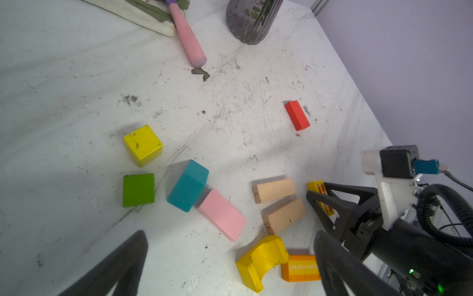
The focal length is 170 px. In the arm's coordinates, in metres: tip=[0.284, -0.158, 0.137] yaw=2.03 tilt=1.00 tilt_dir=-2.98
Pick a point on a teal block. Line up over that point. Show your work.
Teal block: pixel (188, 184)
Where the gripper would land: (186, 239)
Error right in the picture ≈ -0.009 m
Error up in the picture ≈ 0.054 m
Picture right, in the arm's axes = (cos(yaw), sin(yaw)) = (cos(2.03), sin(2.03)) = (-0.443, 0.896)
Picture up, in the arm's axes = (-sin(yaw), cos(yaw)) = (-0.896, -0.443)
Move = error right × picture right + error up × picture up = -0.009 × (-0.443, 0.896) + 0.054 × (-0.896, -0.443) = (-0.044, -0.032) m
Target = tip + move = (0.284, -0.158) + (-0.044, -0.032) = (0.240, -0.190) m
Length of the move = √((-0.044)² + (-0.032)²) = 0.054 m
Already lined up (within 0.02 m)? 0.054 ≥ 0.02, so no
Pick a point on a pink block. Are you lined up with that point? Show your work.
Pink block: pixel (221, 213)
Where the gripper would land: (186, 239)
Error right in the picture ≈ 0.037 m
Error up in the picture ≈ 0.027 m
Picture right, in the arm's axes = (cos(yaw), sin(yaw)) = (cos(2.03), sin(2.03)) = (-0.443, 0.896)
Picture up, in the arm's axes = (-sin(yaw), cos(yaw)) = (-0.896, -0.443)
Move = error right × picture right + error up × picture up = 0.037 × (-0.443, 0.896) + 0.027 × (-0.896, -0.443) = (-0.041, 0.021) m
Target = tip + move = (0.284, -0.158) + (-0.041, 0.021) = (0.243, -0.137) m
Length of the move = √((-0.041)² + 0.021²) = 0.046 m
Lined up (within 0.02 m)? 0.046 ≥ 0.02, so no
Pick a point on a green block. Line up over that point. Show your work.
Green block: pixel (138, 189)
Where the gripper would land: (186, 239)
Error right in the picture ≈ -0.059 m
Error up in the picture ≈ 0.045 m
Picture right, in the arm's axes = (cos(yaw), sin(yaw)) = (cos(2.03), sin(2.03)) = (-0.443, 0.896)
Picture up, in the arm's axes = (-sin(yaw), cos(yaw)) = (-0.896, -0.443)
Move = error right × picture right + error up × picture up = -0.059 × (-0.443, 0.896) + 0.045 × (-0.896, -0.443) = (-0.014, -0.073) m
Target = tip + move = (0.284, -0.158) + (-0.014, -0.073) = (0.270, -0.231) m
Length of the move = √((-0.014)² + (-0.073)²) = 0.074 m
Already lined up (within 0.02 m)? 0.074 ≥ 0.02, so no
